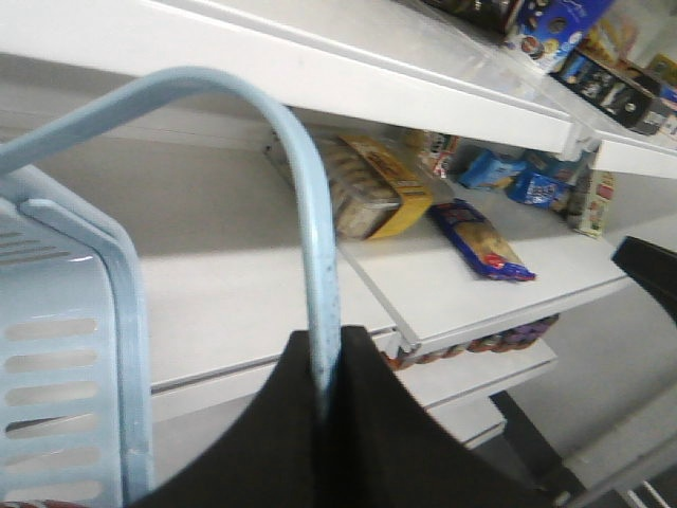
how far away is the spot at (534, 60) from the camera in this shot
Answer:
63.5 centimeters
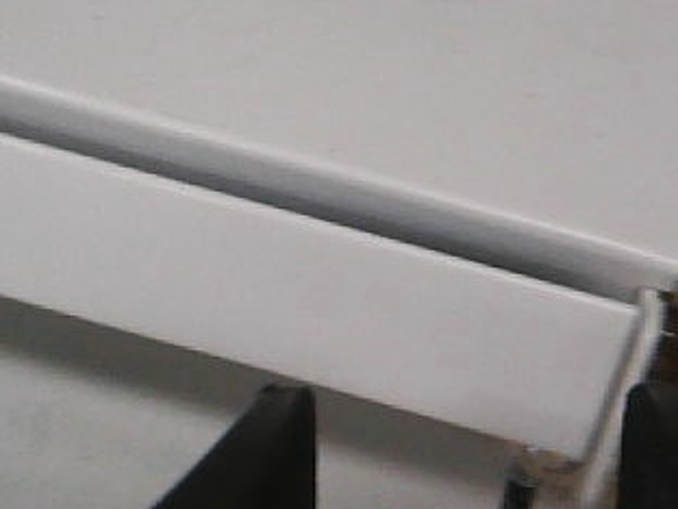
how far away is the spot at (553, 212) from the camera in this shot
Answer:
17.1 centimeters
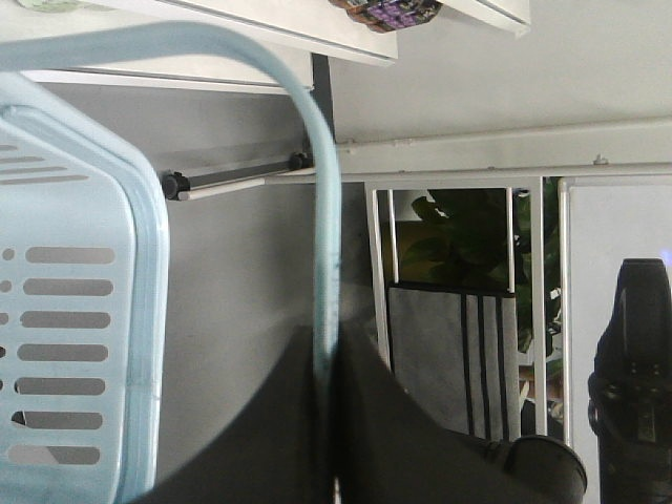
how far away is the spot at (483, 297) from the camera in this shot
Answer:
115.9 centimeters
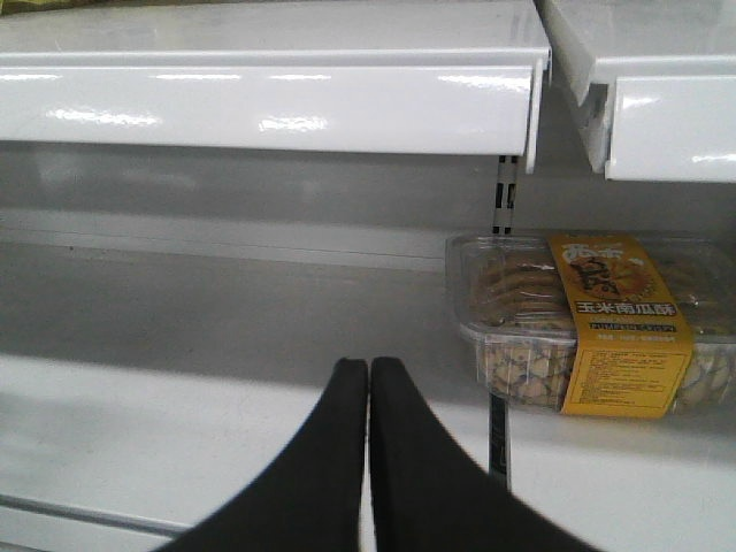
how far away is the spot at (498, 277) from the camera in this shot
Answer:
46.7 centimeters
